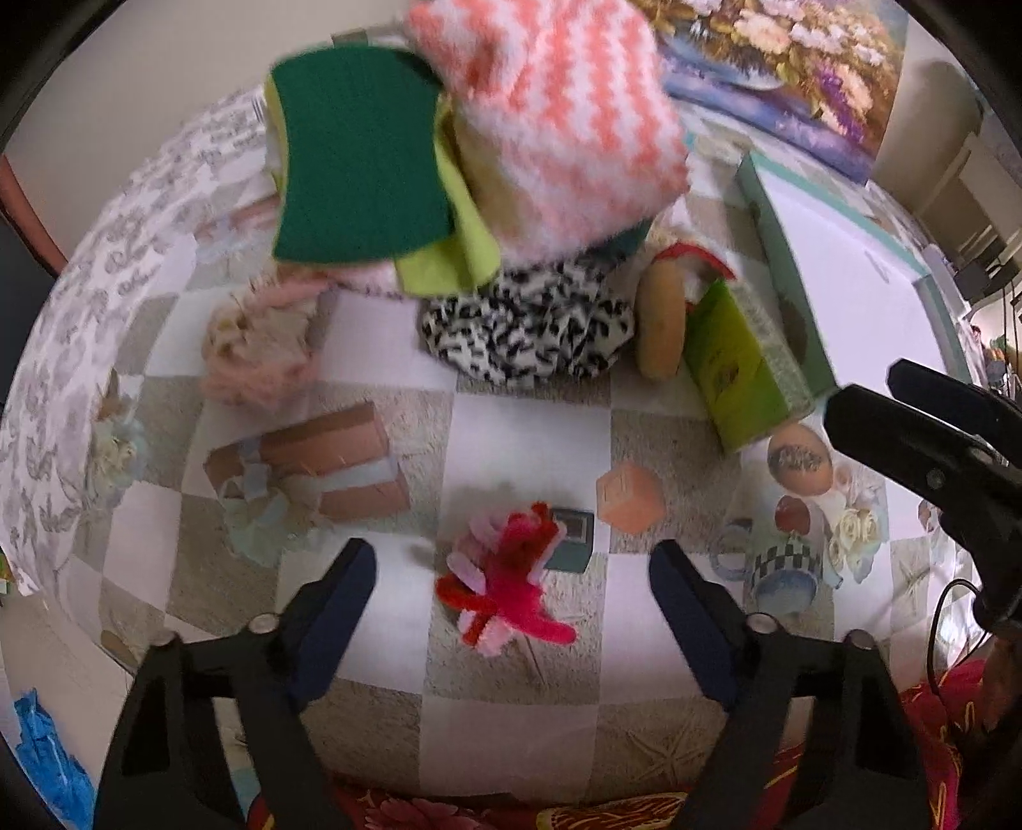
1. Give me the longest visible dimension of the black-and-white fabric @ 531,332.
0.087 m
2. Give me the depth of the coral zigzag cloth @ 556,122.
0.107 m
3. Measure how far the table @ 524,441 and the black-and-white fabric @ 531,332 are from each other.
0.043 m
